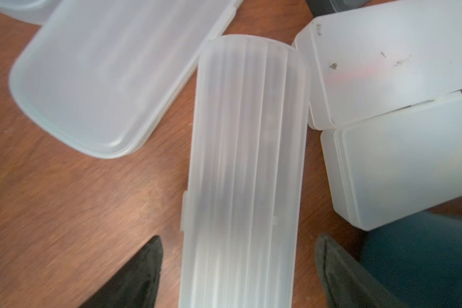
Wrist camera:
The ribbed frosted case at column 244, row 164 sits 1.6in from the gripper's fingertips.
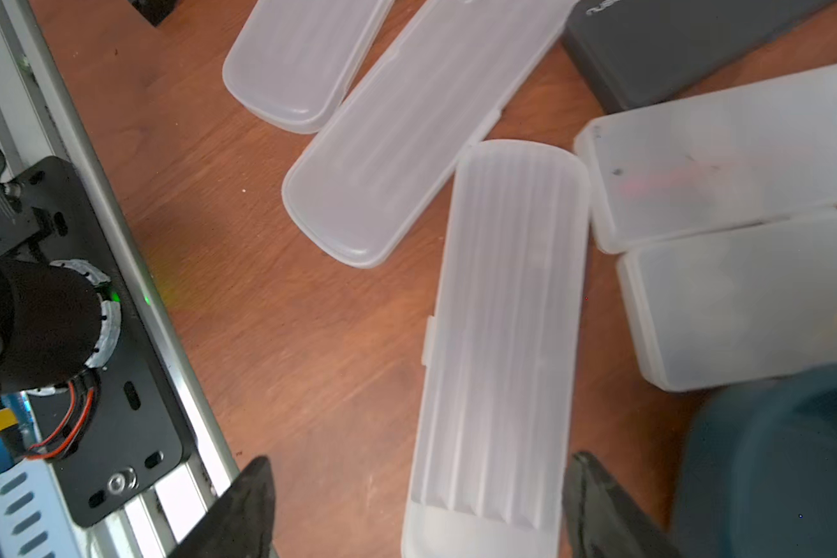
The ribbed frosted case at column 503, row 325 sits 5.8in from the gripper's fingertips.
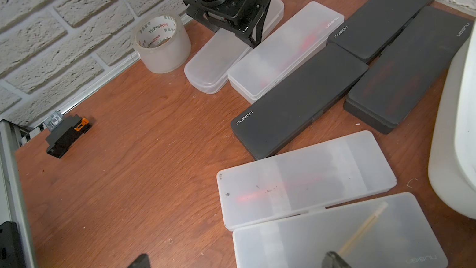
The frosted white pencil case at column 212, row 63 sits 12.4in from the gripper's fingertips.
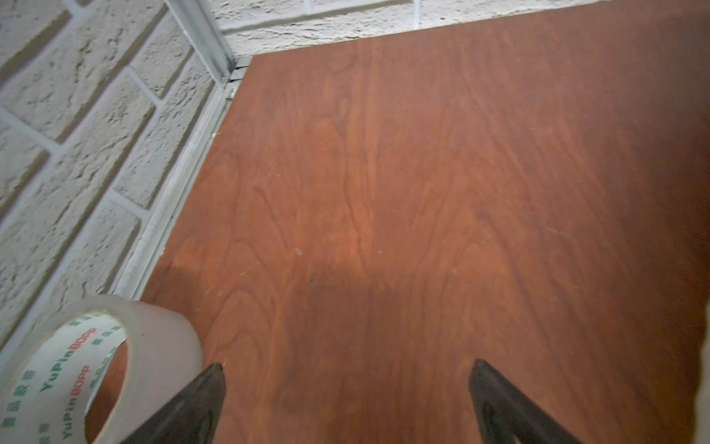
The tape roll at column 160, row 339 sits 5.0in from the gripper's fingertips.
